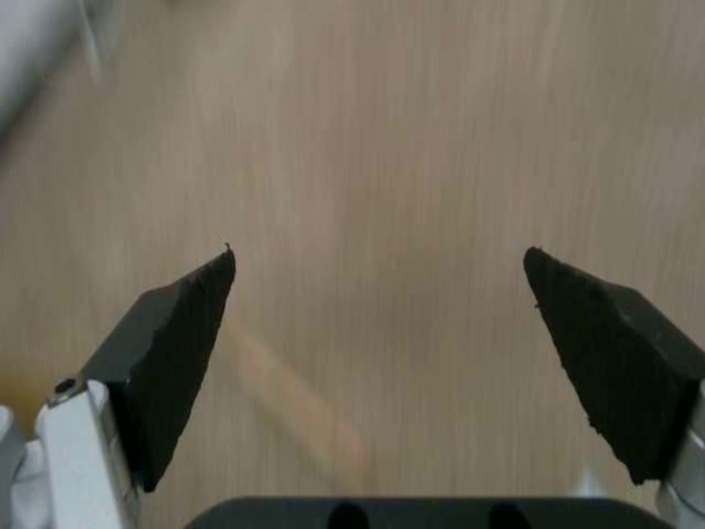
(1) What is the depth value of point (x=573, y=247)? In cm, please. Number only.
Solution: 28.6
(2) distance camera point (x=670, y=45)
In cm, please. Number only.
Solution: 31.9
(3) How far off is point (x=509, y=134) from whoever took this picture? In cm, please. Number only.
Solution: 34.2
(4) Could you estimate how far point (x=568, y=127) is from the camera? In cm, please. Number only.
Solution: 32.4
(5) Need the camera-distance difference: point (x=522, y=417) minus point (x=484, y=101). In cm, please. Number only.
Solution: -10.8
